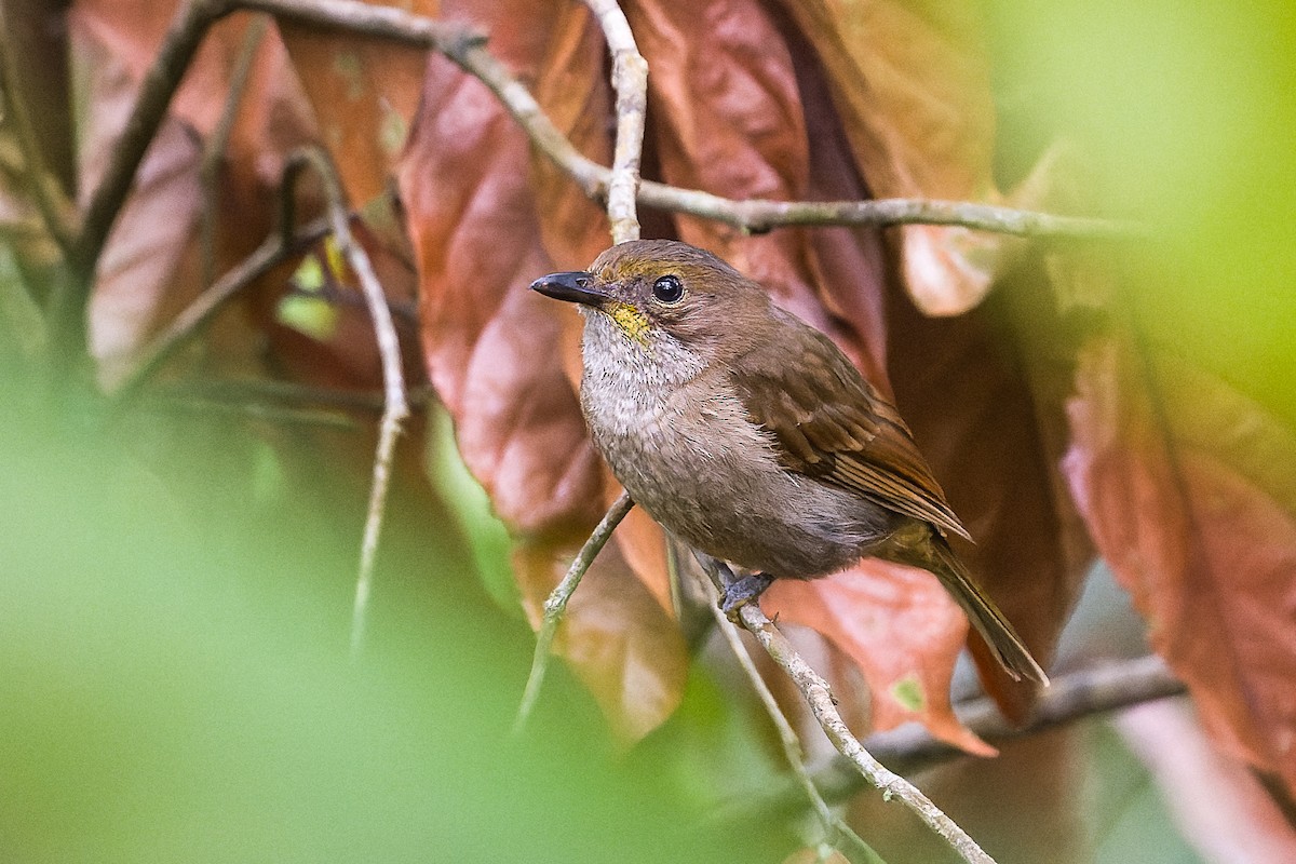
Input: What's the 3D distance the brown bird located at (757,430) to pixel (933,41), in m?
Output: roughly 0.106 meters
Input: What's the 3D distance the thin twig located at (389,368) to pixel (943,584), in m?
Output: roughly 0.160 meters
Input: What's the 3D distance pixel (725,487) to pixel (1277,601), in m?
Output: roughly 0.142 meters
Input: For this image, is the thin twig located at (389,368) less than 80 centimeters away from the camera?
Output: yep
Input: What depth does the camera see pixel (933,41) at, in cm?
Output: roughly 43.5 centimeters
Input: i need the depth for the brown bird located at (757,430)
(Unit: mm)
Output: roughly 427 millimeters
